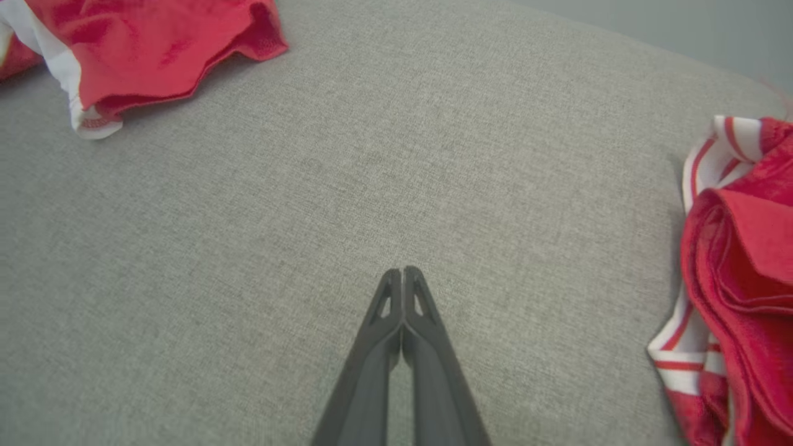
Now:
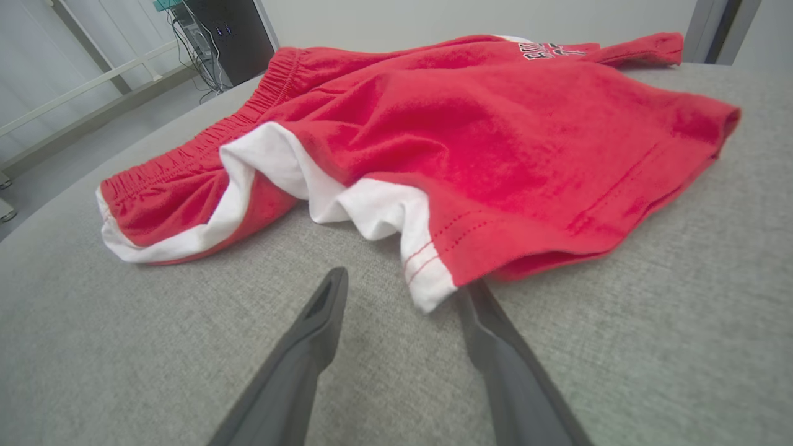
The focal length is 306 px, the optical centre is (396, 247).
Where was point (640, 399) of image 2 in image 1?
[172, 158]
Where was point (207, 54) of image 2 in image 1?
out of view
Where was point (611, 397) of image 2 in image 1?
[161, 158]
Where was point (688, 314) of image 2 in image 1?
[214, 124]
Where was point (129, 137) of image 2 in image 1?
out of view
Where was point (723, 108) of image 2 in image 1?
[261, 12]
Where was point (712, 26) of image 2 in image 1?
out of view
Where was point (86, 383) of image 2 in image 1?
out of view
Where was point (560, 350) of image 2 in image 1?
[151, 143]
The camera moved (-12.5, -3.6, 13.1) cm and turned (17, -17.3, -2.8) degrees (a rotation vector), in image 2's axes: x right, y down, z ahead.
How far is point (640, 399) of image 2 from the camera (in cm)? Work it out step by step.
Match in image 1: (172, 158)
Lens distortion: too large to triangulate
Estimated depth ~ 7.2 cm
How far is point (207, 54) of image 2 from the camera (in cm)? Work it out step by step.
Match in image 1: out of view, so can't triangulate
Estimated depth ~ 137.2 cm
